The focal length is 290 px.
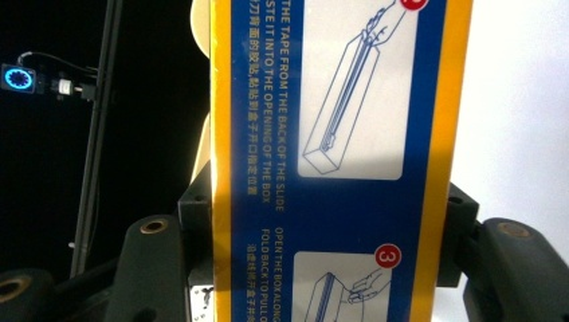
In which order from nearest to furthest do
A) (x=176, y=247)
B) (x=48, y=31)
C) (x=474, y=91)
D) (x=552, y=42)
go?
(x=176, y=247)
(x=552, y=42)
(x=474, y=91)
(x=48, y=31)

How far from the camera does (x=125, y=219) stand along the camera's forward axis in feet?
3.399

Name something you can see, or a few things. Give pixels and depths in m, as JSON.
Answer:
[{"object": "box", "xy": [336, 126], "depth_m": 0.067}]

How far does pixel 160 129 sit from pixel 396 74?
3.488 ft

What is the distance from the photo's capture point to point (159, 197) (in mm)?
1074

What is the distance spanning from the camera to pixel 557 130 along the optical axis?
0.645ft

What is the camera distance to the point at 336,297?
0.075 meters

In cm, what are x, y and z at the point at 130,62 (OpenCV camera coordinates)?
(-49.4, -31.7, 93.5)

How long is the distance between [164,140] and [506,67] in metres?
1.004

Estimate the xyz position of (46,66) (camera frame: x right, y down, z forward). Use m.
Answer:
(-0.699, -0.277, 0.851)

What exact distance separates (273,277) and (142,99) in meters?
1.042

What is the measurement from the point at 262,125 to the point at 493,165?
234 millimetres

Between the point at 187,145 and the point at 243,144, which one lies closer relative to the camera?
the point at 243,144

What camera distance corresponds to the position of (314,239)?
0.238 ft

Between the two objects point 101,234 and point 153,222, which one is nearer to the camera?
point 153,222

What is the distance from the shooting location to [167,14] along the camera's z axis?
94.7cm

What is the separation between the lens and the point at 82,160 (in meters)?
0.940

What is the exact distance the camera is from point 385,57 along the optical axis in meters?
0.064
